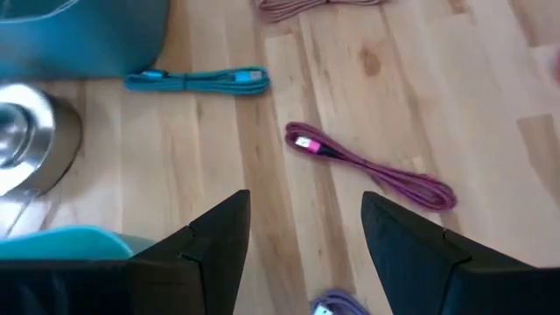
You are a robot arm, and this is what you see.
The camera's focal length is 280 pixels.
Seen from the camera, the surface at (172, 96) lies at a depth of 0.324 meters.
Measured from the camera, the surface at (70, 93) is 0.342 meters away.
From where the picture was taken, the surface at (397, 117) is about 0.287 meters away.
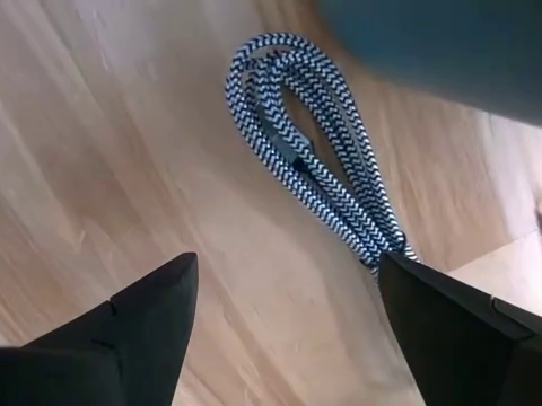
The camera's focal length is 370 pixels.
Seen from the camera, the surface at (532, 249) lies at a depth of 0.165 meters.
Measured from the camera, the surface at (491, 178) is 0.152 meters away.
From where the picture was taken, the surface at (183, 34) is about 0.119 meters away.
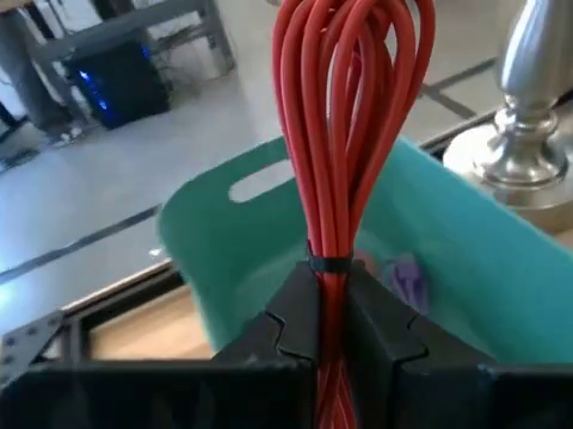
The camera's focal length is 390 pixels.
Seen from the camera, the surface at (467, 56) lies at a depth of 2.447 meters.
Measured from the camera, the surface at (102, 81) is 2.381 meters away.
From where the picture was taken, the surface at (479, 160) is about 0.365 meters away.
